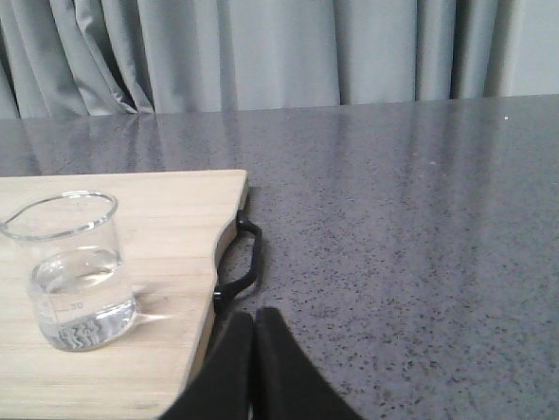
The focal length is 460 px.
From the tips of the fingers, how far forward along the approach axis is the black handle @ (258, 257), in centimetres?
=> Approx. 17 centimetres.
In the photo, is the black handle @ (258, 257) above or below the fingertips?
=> Above.
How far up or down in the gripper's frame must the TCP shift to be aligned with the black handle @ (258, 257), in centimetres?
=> 6 centimetres down.
